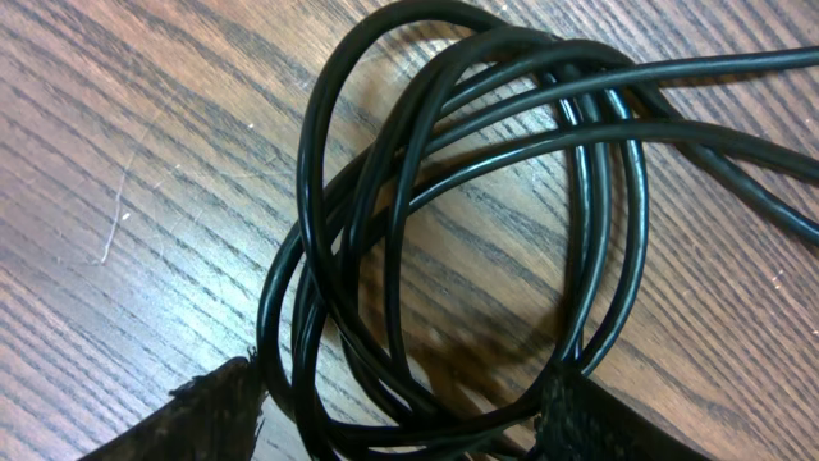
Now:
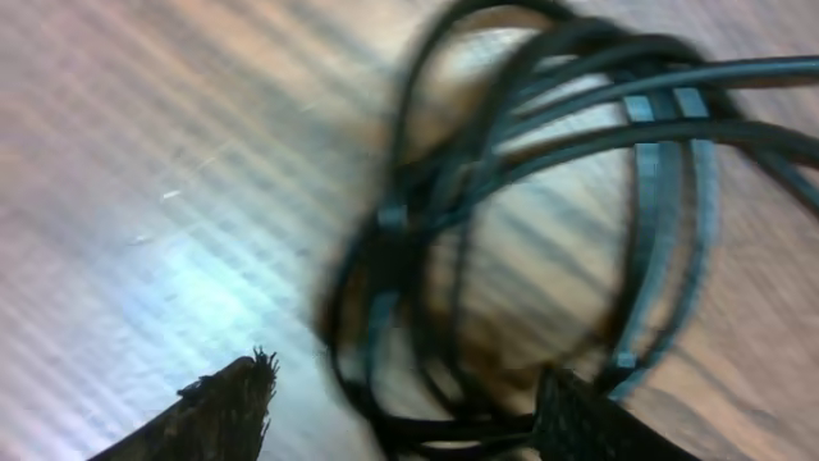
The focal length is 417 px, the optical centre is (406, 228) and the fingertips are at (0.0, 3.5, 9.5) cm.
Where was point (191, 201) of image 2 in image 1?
[149, 220]
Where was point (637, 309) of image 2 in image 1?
[585, 308]
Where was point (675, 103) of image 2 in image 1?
[606, 103]
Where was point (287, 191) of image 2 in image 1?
[239, 207]
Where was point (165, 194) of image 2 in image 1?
[122, 215]
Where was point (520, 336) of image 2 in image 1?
[471, 341]
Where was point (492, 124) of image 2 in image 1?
[410, 139]
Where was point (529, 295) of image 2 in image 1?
[477, 300]
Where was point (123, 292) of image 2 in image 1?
[86, 312]
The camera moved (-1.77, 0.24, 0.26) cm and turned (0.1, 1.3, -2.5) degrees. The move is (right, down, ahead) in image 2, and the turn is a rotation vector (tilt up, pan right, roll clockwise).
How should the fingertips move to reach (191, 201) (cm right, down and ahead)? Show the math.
In image 1: (149, 220)
Lens distortion: small
Without the rotation = (149, 220) rotated by (-0.1, -1.3, 2.5) degrees = (136, 209)
Parallax in x = 136 - 191 = -55 px
Pixels from centre = 136 - 406 = -270 px
Depth = (focal length × move right - pixels from centre × move ahead) / parallax = (417 × (-1.77) - (-270) × 0.26) / (-55) = (-738.09 - (-70.2)) / (-55) = -667.89 / (-55) = 12.1 cm
Right of the camera = (x - centre x) × depth / focal length = (191 - 406) × 12.1 / 417 = -6.2 cm
Down from the camera = (y - centre y) × depth / focal length = (201 - 228) × 12.1 / 417 = -0.8 cm
Offset = (right, down, depth) - fingertips = (-6.2, -0.8, 12.1) - (0.0, 3.5, 9.5) = (-6.2, -4.3, 2.6) cm
Between the fingers? no
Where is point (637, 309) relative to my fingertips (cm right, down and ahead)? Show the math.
In image 1: (585, 308)
Lens distortion: small
Without the rotation = (585, 308) rotated by (-0.1, -1.3, 2.5) degrees = (570, 315)
Parallax in x = 570 - 637 = -67 px
Pixels from centre = 570 - 406 = 164 px
Depth = (focal length × move right - pixels from centre × move ahead) / parallax = (417 × (-1.77) - 164 × 0.26) / (-67) = (-738.09 - 42.64) / (-67) = -780.73 / (-67) = 11.7 cm
Right of the camera = (x - centre x) × depth / focal length = (637 - 406) × 11.7 / 417 = 6.5 cm
Down from the camera = (y - centre y) × depth / focal length = (309 - 228) × 11.7 / 417 = 2.3 cm
Offset = (right, down, depth) - fingertips = (6.5, 2.3, 11.7) - (0.0, 3.5, 9.5) = (6.5, -1.2, 2.2) cm
Between the fingers? no
